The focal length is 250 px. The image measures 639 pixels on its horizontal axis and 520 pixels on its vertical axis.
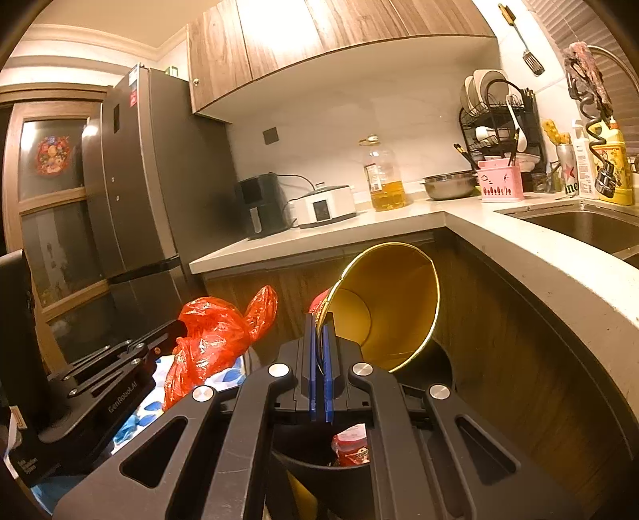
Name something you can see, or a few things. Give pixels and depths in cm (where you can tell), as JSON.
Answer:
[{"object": "red paper cup", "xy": [389, 304], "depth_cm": 15.7}, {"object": "green can", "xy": [569, 176]}]

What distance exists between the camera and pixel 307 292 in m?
0.858

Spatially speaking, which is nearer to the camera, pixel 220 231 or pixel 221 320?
pixel 221 320

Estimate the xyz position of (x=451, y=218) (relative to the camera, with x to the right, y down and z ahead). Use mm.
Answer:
(346, -113, 567)

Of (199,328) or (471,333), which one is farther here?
(471,333)

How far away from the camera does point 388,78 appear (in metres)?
1.020

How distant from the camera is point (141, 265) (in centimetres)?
87.9

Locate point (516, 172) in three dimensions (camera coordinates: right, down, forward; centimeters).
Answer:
(60.6, -27.3, 53.3)

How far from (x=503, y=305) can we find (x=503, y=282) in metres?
0.046

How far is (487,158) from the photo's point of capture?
2.666 ft

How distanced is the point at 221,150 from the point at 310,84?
622 mm

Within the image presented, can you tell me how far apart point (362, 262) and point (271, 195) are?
1119 mm

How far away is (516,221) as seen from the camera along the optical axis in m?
0.343

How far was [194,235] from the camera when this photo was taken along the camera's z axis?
100.2cm

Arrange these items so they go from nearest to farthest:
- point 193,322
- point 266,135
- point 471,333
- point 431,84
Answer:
point 193,322, point 471,333, point 431,84, point 266,135

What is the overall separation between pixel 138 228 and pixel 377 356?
41.62 inches

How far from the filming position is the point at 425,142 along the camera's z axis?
108.7cm

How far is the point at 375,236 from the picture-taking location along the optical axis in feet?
2.396
